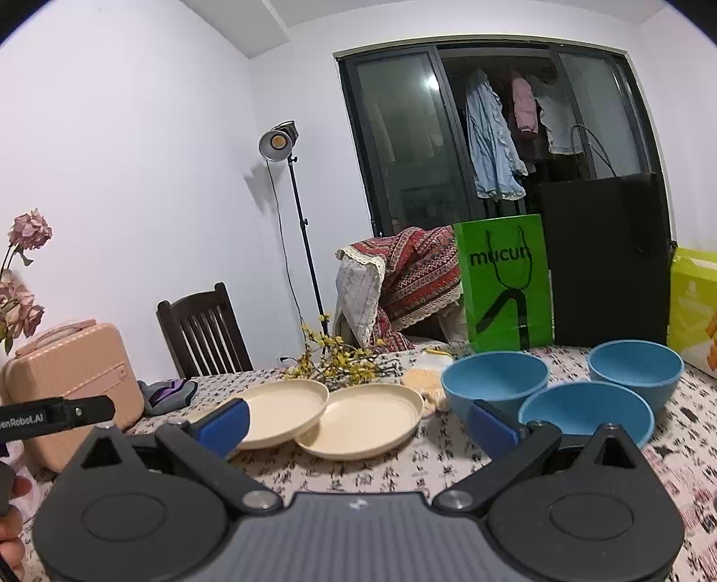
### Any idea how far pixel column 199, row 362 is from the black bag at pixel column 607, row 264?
1236 millimeters

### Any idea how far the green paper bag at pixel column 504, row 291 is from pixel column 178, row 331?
986 millimeters

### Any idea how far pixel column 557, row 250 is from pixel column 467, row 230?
199 millimeters

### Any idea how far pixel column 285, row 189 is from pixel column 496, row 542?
2085 millimeters

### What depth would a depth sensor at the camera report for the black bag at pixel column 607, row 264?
519 millimeters

